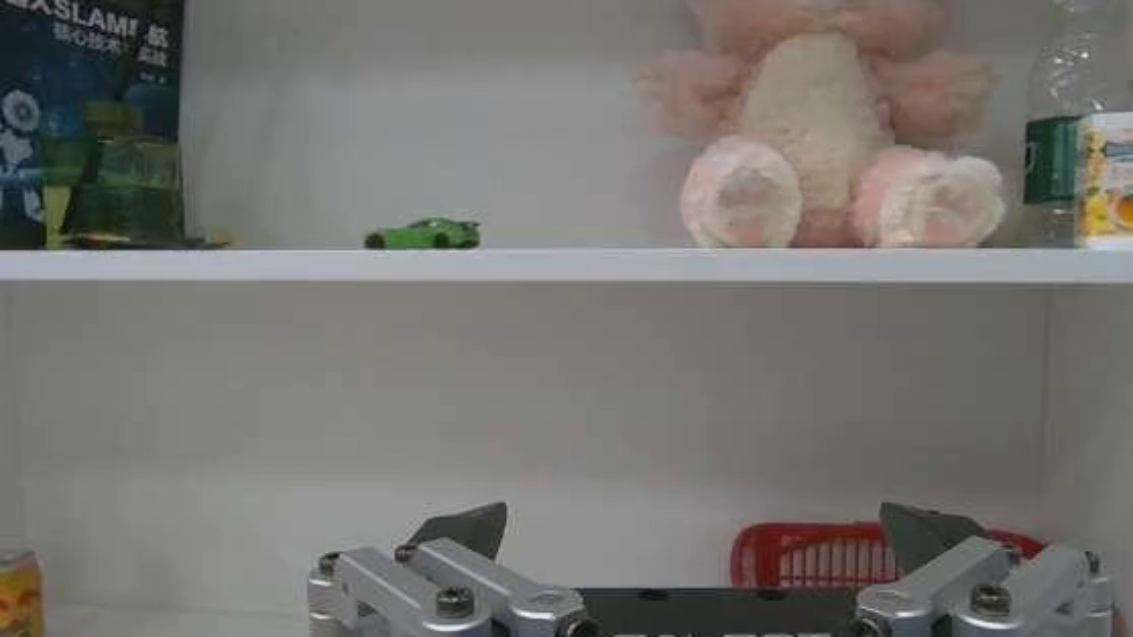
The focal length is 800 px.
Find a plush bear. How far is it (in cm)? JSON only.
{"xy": [814, 78], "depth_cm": 54.7}
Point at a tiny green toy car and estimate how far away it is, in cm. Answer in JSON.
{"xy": [422, 233], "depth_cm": 56.2}
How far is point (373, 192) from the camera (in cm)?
71.7
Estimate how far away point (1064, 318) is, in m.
0.622
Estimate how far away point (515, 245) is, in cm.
70.6
